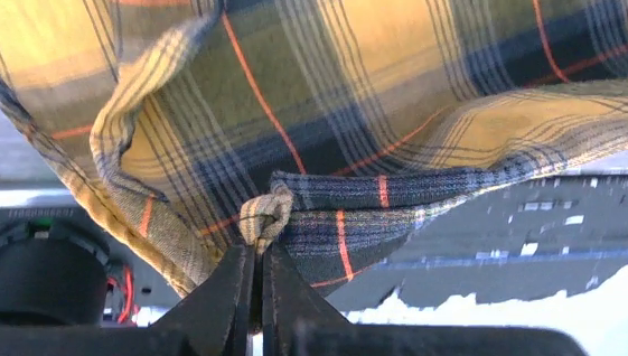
Distance, the spot at [196, 61] to the spot at [376, 271]?
1: 0.562 metres
2: 0.994 metres
3: 0.318 metres
4: 0.180 metres
=> 4: 0.180 metres
Which is further into the scene, the spot at [479, 205] or the spot at [88, 228]?
1: the spot at [479, 205]
2: the spot at [88, 228]
=> 1: the spot at [479, 205]
Q: distance between the spot at [43, 2] and the spot at [88, 228]?
1: 0.057 metres
2: 0.014 metres
3: 0.029 metres
4: 0.115 metres
=> 4: 0.115 metres
Range to the spot at [376, 271]?
1: 0.319 metres
2: 0.654 metres
=> 1: 0.319 metres
Where along the depth axis is the spot at [432, 109], counting from the camera?
1: 0.251 metres
2: 0.178 metres
=> 1: 0.251 metres
Am I right that the spot at [43, 2] is closer to the camera than the spot at [205, 254], or not?
1: No
2: Yes
=> 2: Yes
how far is it the spot at [432, 109] to the spot at [479, 205]
1: 0.043 metres
2: 0.091 metres
3: 0.192 metres
4: 0.407 metres
=> 2: 0.091 metres
What depth would a depth sensor at the camera report for the spot at [196, 61]?
1: 0.112 metres
2: 0.216 metres
=> 2: 0.216 metres
